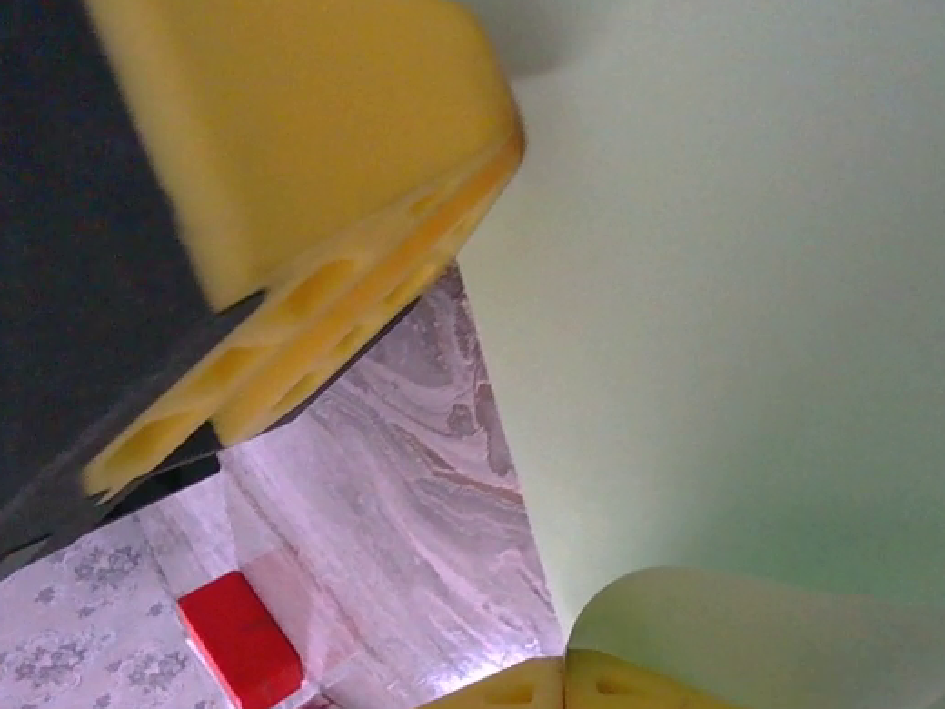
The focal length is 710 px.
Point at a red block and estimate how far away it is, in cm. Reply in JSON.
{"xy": [253, 660], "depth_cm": 31.7}
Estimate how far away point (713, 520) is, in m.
0.10
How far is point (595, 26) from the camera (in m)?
0.08
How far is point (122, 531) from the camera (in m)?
0.59
